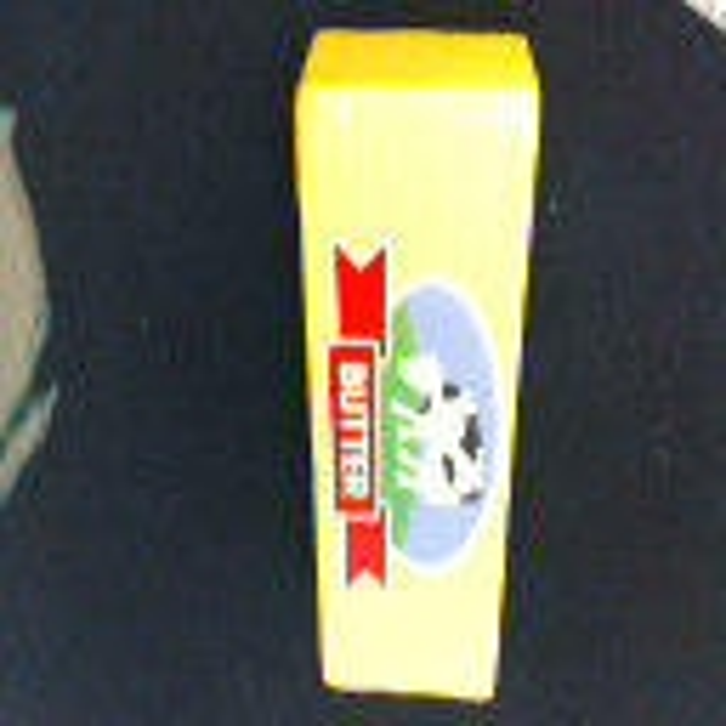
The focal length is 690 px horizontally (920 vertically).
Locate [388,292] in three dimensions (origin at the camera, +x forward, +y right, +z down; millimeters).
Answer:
(100, 4, -9)

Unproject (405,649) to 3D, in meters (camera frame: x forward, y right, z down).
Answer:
(0.126, 0.008, 0.038)

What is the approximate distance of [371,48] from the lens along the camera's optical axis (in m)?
0.097

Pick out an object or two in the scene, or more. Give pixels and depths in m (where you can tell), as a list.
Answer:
- black table (144, 570)
- butter (416, 371): 0.105 m

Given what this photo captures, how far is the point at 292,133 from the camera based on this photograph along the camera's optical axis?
10.6 cm

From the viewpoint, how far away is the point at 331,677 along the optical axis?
130 millimetres

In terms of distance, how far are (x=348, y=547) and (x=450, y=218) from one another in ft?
0.155

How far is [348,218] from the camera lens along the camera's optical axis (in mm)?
96

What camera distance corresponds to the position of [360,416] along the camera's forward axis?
0.357 ft

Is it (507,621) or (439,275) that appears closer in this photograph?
(439,275)

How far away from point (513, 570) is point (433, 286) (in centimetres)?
5.9

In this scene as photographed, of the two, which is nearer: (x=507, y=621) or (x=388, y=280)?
(x=388, y=280)

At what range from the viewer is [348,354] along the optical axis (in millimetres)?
105

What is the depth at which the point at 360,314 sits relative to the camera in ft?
0.335

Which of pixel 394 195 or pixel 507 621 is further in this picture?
pixel 507 621

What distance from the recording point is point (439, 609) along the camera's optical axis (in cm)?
12.2

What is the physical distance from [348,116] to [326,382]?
3.1cm
